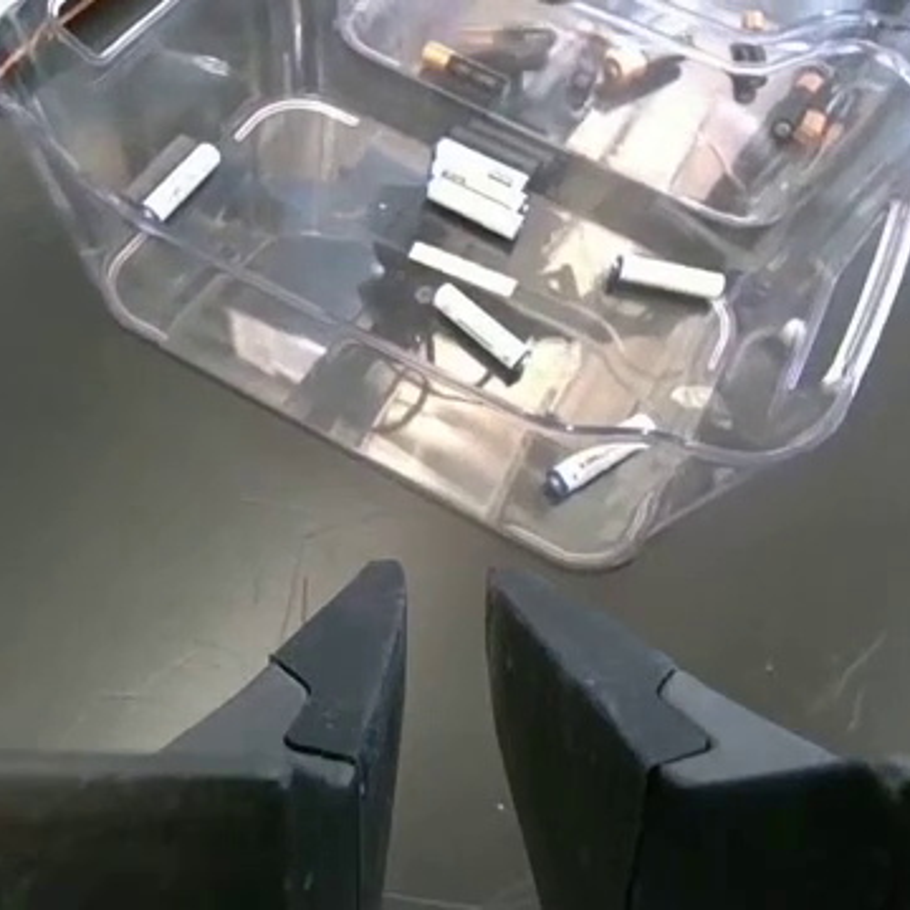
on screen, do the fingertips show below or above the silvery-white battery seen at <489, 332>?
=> The fingertips appear below the silvery-white battery seen at <489, 332> in the photo.
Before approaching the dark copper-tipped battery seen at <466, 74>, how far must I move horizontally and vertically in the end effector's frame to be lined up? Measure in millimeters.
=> Move 34 millimeters to the right and 96 millimeters up.
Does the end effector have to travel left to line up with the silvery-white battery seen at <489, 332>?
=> No
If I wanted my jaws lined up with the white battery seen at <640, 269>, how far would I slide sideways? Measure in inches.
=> 3.8 inches to the right.
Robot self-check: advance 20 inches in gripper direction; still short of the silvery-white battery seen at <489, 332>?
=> No
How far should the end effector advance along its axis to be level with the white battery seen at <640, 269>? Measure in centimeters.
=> Roughly 23.4 centimeters.
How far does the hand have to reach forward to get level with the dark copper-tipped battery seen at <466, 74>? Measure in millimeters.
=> About 320 millimeters, forward only.
